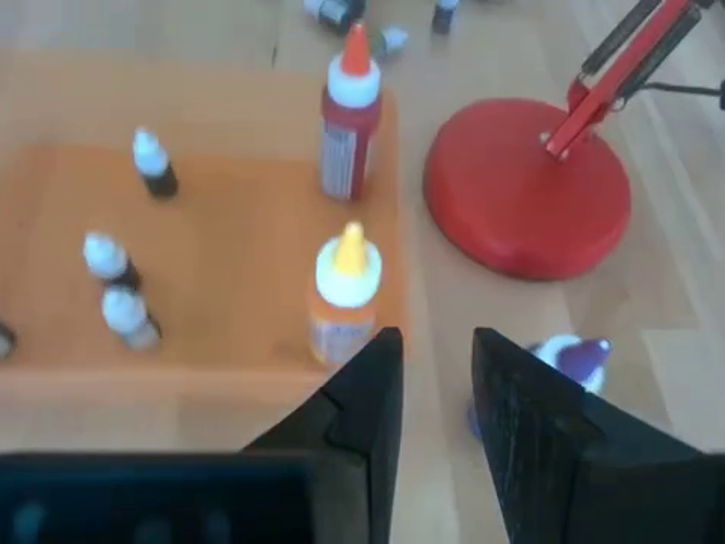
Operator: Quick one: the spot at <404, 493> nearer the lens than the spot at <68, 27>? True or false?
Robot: True
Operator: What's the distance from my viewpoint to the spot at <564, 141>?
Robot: Approximately 28.5 centimetres
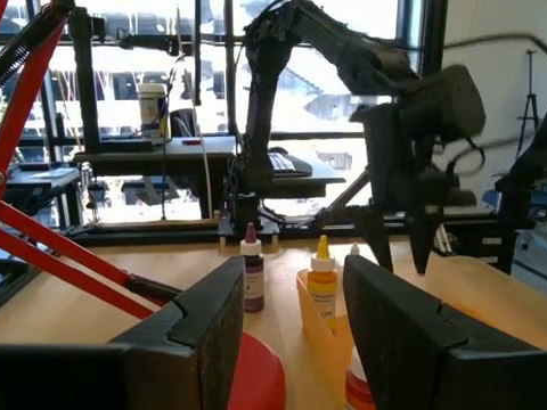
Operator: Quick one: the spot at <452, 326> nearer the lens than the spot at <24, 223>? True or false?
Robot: True
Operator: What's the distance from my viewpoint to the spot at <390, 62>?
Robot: Approximately 43.8 centimetres
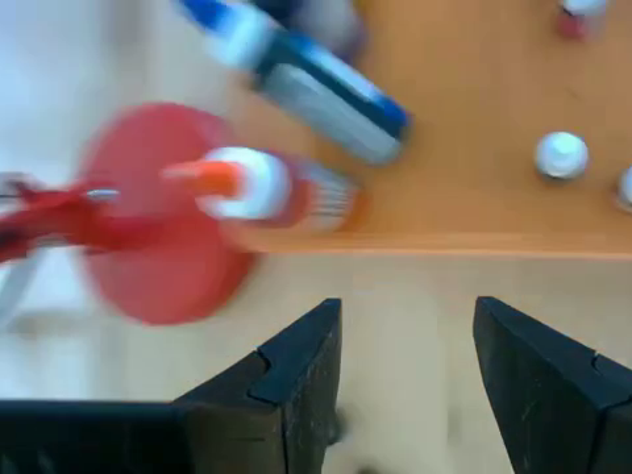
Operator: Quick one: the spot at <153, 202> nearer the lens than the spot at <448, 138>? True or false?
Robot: False
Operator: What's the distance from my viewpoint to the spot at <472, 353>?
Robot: Approximately 21.5 centimetres
